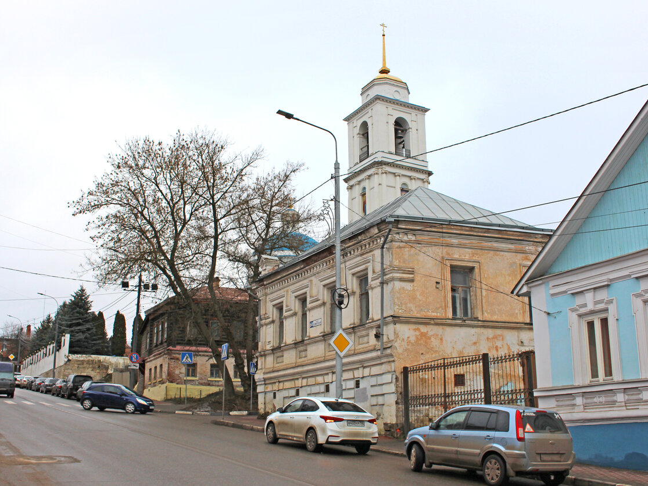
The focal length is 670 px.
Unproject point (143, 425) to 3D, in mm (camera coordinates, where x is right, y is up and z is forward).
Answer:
(-6020, -6088, 22285)

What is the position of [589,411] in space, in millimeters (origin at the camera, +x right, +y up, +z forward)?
(5722, -3645, 14320)

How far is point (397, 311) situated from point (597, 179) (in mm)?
8166

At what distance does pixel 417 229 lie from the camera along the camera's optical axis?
22.1 meters

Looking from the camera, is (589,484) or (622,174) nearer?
(589,484)

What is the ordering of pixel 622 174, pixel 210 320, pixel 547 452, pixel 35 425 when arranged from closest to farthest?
pixel 547 452, pixel 622 174, pixel 35 425, pixel 210 320

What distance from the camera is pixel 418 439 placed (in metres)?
13.5

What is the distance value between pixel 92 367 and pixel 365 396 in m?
53.6

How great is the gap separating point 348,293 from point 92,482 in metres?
14.5

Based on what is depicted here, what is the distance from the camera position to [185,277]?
3569cm

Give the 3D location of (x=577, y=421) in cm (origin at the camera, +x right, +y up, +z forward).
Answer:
(556, -390, 1452)

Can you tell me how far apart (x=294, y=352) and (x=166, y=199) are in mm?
12207

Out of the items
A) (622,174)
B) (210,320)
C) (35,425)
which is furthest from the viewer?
(210,320)

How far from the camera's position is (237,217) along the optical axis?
36.4 metres

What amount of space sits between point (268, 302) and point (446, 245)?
36.0 feet

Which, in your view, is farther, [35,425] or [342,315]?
[342,315]

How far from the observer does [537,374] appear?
1584 cm

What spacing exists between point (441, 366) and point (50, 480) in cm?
1132

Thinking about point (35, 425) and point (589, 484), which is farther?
point (35, 425)

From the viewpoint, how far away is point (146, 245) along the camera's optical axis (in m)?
34.7

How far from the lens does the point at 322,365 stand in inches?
990

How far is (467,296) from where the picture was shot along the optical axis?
22.9m

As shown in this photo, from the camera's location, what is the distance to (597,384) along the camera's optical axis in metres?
14.2
